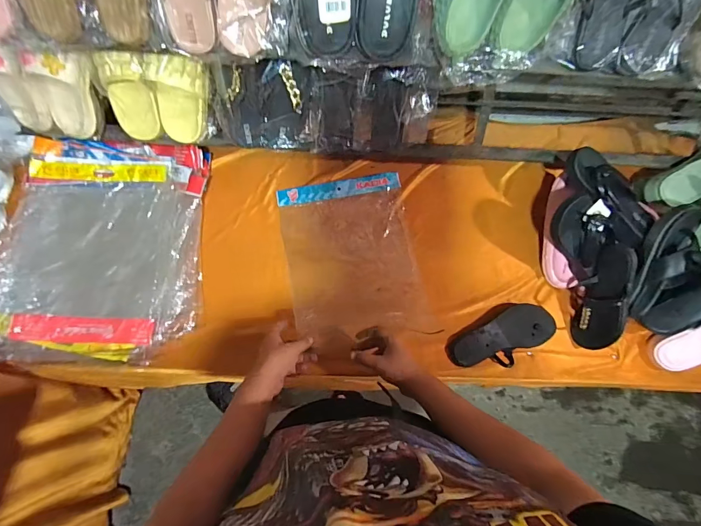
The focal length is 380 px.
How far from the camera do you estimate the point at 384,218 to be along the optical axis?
0.889 metres

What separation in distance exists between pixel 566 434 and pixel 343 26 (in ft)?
5.072

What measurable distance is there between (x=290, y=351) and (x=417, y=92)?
1.875ft

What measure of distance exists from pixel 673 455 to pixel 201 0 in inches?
75.84

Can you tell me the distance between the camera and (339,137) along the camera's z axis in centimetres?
80.1

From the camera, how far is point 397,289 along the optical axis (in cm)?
84.1

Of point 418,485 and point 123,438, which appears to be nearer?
point 418,485

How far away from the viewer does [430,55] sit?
0.603m

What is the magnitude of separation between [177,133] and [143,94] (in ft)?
0.290

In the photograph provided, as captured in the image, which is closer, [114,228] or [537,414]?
[114,228]

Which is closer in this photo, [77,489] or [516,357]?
[516,357]

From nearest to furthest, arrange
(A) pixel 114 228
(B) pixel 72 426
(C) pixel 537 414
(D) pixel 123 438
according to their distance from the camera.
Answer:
(A) pixel 114 228
(B) pixel 72 426
(D) pixel 123 438
(C) pixel 537 414

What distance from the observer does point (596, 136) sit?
3.113ft

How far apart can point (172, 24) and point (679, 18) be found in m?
0.738

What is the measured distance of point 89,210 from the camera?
0.819 metres

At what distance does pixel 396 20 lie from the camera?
0.549 m

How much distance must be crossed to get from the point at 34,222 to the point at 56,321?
22.4cm

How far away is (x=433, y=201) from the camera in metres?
0.909

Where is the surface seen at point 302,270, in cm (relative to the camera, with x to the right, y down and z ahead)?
(-10.8, 1.6, 85.4)

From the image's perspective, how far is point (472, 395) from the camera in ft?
4.629

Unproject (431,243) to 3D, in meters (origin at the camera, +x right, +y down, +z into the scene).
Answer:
(0.190, -0.046, 0.886)

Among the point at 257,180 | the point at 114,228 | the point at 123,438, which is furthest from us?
the point at 123,438

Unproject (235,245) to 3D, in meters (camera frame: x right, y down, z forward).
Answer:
(-0.263, -0.040, 0.864)
